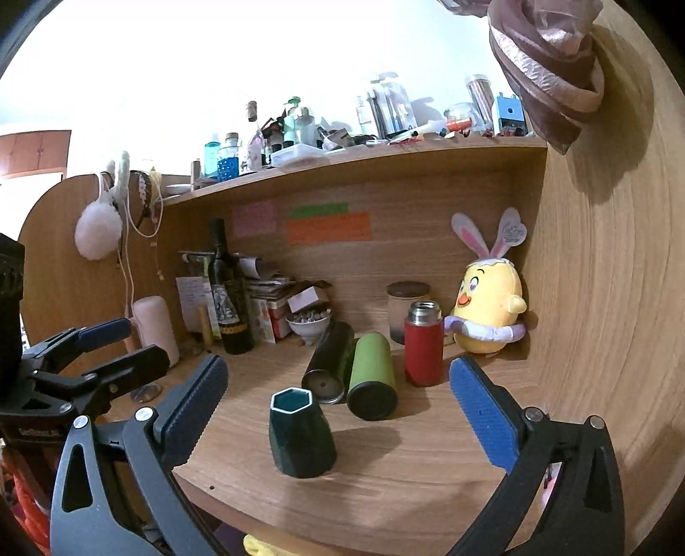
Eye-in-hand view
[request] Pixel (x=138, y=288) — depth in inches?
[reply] 18.7
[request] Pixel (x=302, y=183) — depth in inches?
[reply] 19.0
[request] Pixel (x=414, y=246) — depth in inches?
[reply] 21.9
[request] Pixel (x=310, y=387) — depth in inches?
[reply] 14.5
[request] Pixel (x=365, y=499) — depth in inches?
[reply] 7.7
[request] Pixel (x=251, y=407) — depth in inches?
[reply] 14.2
